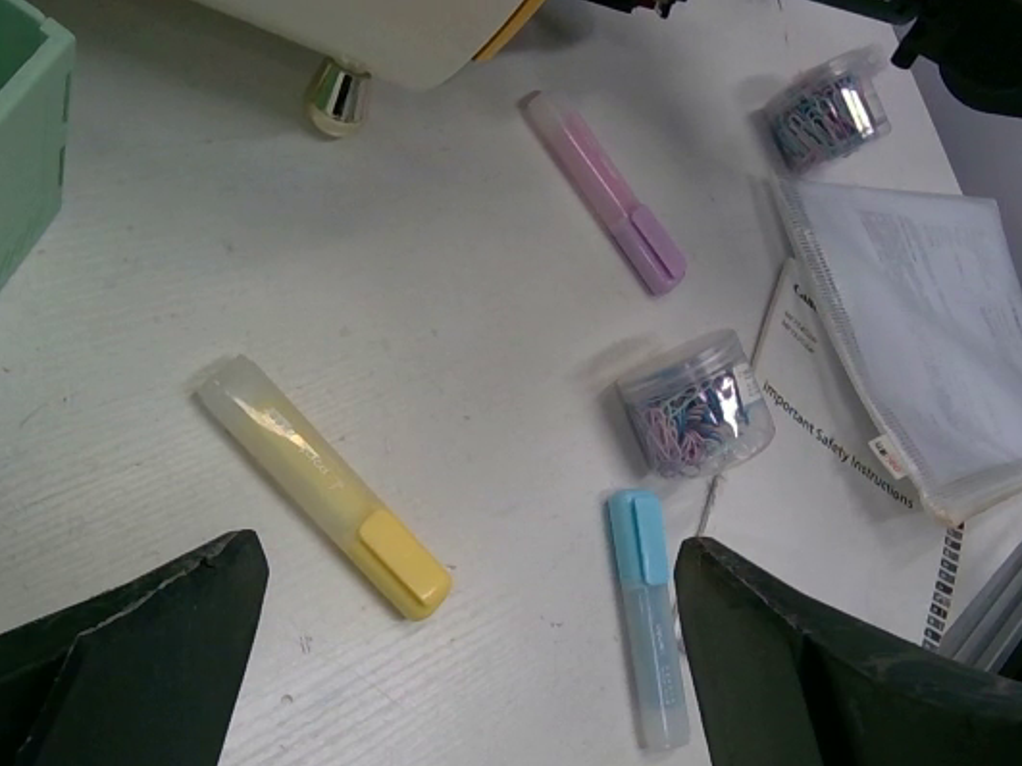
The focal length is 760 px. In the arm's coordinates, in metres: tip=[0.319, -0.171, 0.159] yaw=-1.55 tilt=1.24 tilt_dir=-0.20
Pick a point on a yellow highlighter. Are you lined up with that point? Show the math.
Yellow highlighter: pixel (253, 410)
Where the gripper would land if lowered straight down: (265, 610)
Gap right in the picture ~ -0.014 m
Gap up in the picture ~ 0.067 m
Picture right, in the arm's axes = (cos(yaw), sin(yaw)) = (cos(-1.55), sin(-1.55)) = (0.021, -1.000)
Picture up, in the arm's axes = (-sin(yaw), cos(yaw)) = (1.000, 0.021)
Move = gap right * picture right + gap up * picture up = -0.014 * (0.021, -1.000) + 0.067 * (1.000, 0.021) = (0.067, 0.015) m
New position = tip + move = (0.319, -0.171) + (0.067, 0.015) = (0.386, -0.156) m
Distance to move = sqrt(0.067**2 + 0.015**2) = 0.069 m
Lined up (within 0.02 m)? 0.069 >= 0.02, so no
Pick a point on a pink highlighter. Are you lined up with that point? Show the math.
Pink highlighter: pixel (561, 127)
Where the gripper would land if lowered straight down: (265, 610)
Gap right in the picture ~ 0.119 m
Gap up in the picture ~ 0.243 m
Picture right, in the arm's axes = (cos(yaw), sin(yaw)) = (cos(-1.55), sin(-1.55)) = (0.021, -1.000)
Picture up, in the arm's axes = (-sin(yaw), cos(yaw)) = (1.000, 0.021)
Move = gap right * picture right + gap up * picture up = 0.119 * (0.021, -1.000) + 0.243 * (1.000, 0.021) = (0.245, -0.114) m
New position = tip + move = (0.319, -0.171) + (0.245, -0.114) = (0.564, -0.285) m
Distance to move = sqrt(0.245**2 + (-0.114)**2) = 0.270 m
Lined up (within 0.02 m)? 0.270 >= 0.02, so no
